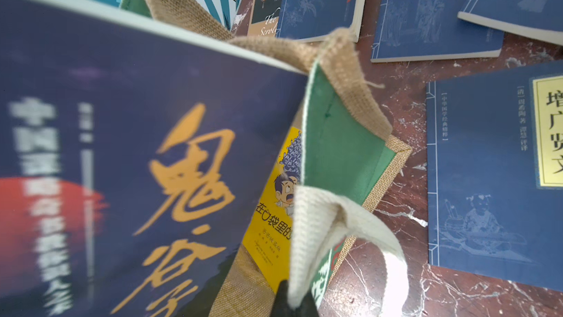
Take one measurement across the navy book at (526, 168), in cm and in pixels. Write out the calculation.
True size ≈ 18.3 cm
Edge pixels: (525, 67), (529, 284)
Size in pixels = √((529 − 525)² + (284 − 67)²) = 217 px
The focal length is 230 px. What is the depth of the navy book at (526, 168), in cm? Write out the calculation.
Distance = focal length × true size ÷ size in pixels = 230 × 18.3 ÷ 217 = 19.4 cm
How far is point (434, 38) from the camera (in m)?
0.263
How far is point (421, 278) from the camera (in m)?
0.249
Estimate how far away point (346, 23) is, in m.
0.297
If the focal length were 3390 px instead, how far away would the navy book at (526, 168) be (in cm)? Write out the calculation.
Distance = focal length × true size ÷ size in pixels = 3390 × 18.3 ÷ 217 = 285.9 cm
